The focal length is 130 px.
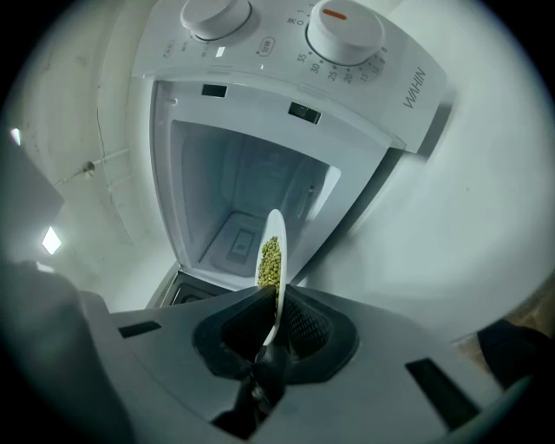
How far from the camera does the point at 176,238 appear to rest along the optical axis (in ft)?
0.635

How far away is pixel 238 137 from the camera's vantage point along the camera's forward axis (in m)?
0.290

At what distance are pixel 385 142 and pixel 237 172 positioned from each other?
1.213ft

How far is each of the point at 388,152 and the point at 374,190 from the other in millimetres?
44

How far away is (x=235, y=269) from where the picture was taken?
0.998ft

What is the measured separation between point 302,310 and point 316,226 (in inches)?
3.81

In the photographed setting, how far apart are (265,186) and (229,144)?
0.173 metres

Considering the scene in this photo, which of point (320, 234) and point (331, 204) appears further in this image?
point (320, 234)

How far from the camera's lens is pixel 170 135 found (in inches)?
3.91

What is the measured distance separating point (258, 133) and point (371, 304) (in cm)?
17.1

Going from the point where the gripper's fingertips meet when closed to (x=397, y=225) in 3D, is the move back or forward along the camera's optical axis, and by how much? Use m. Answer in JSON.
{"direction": "back", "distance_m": 0.020}

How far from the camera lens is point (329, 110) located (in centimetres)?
8.0

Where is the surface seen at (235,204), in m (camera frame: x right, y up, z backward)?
(-0.148, 0.059, -0.445)

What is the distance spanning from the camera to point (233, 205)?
443 mm

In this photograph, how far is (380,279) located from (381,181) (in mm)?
97

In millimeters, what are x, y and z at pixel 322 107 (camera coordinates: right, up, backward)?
(34, 87, -80)

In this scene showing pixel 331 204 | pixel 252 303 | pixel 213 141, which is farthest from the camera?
pixel 213 141

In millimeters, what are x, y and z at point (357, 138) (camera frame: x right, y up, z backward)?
(67, 70, -90)

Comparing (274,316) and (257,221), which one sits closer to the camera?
(274,316)

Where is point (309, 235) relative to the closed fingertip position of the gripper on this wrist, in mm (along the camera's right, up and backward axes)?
(47, 35, -55)

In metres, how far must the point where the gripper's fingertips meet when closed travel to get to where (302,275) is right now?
0.146

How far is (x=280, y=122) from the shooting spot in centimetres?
9.2

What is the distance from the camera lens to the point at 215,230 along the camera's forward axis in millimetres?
349

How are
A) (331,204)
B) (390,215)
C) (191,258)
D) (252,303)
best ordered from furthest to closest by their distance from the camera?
(191,258) > (331,204) > (390,215) > (252,303)

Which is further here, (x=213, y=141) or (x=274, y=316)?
(x=213, y=141)

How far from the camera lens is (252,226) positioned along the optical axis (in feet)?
1.473

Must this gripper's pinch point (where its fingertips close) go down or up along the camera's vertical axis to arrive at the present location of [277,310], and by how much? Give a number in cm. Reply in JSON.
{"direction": "down", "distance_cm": 2.3}
